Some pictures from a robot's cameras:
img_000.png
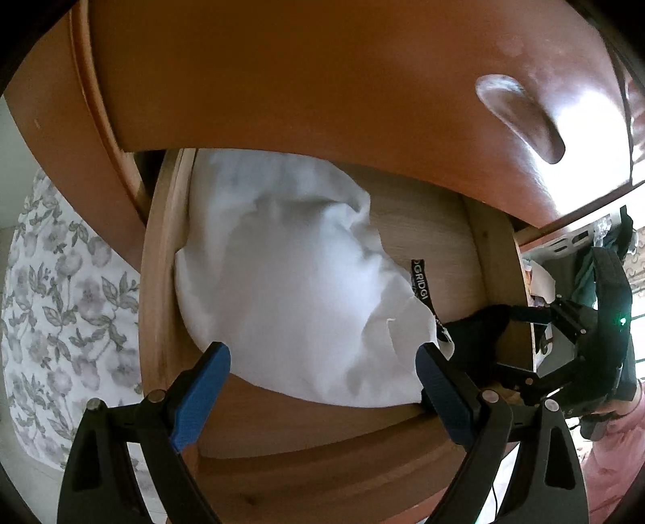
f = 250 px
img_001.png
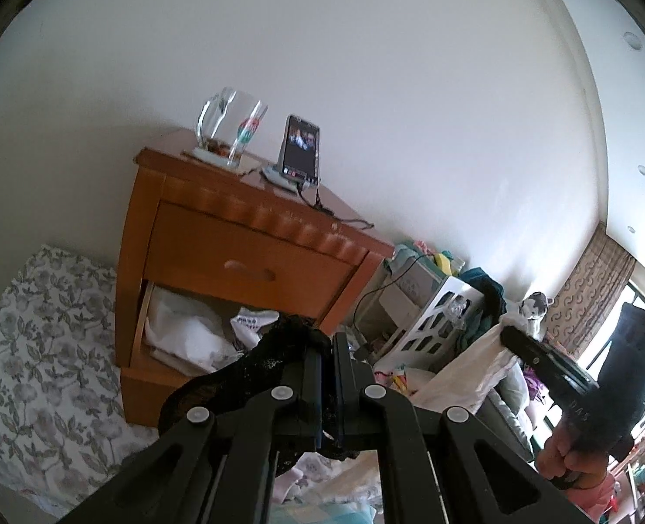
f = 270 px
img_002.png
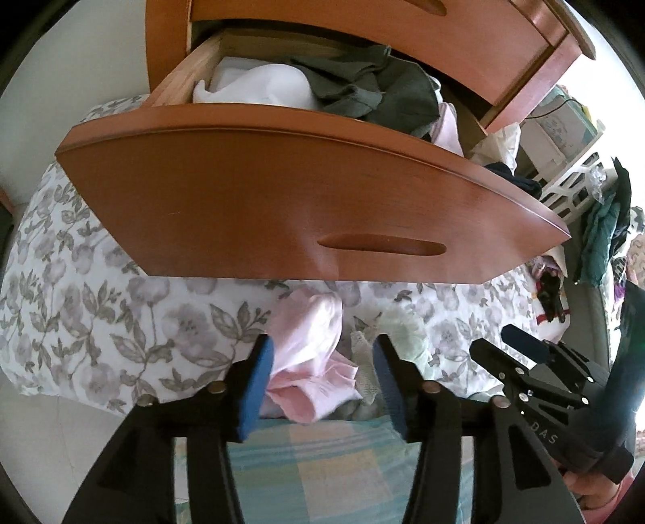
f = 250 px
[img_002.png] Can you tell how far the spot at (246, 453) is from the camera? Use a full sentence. From where the picture was taken, the spot at (246, 453) is about 15.2 cm away.
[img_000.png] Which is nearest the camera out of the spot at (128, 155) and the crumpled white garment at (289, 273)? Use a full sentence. From the camera's viewpoint, the closer of the spot at (128, 155) and the crumpled white garment at (289, 273) is the spot at (128, 155).
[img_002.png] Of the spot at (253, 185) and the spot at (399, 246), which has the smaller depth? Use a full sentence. Between the spot at (253, 185) and the spot at (399, 246), the lens is nearest to the spot at (253, 185).
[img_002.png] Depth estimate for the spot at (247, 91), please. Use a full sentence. The camera is separated from the spot at (247, 91) by 13.7 cm.
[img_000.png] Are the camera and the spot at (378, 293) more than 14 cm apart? Yes.
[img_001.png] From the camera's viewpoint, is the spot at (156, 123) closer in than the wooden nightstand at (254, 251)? No.
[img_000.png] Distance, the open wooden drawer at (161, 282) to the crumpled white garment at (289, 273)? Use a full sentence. Measured in 3D, the distance from the open wooden drawer at (161, 282) to the crumpled white garment at (289, 273) is 6.9 cm.
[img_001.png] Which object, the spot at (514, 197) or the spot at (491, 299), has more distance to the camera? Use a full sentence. Of the pair the spot at (514, 197) and the spot at (491, 299), the one farther out is the spot at (514, 197).
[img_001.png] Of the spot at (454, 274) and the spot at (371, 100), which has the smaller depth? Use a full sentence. Checking the spot at (454, 274) against the spot at (371, 100), the one with less depth is the spot at (371, 100).
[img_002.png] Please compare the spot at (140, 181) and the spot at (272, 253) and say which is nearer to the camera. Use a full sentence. Of the spot at (140, 181) and the spot at (272, 253), the one in front from the camera's view is the spot at (140, 181).
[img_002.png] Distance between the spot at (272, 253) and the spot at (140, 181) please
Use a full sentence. A string stretched from the spot at (272, 253) to the spot at (140, 181) would measure 9.6 cm.
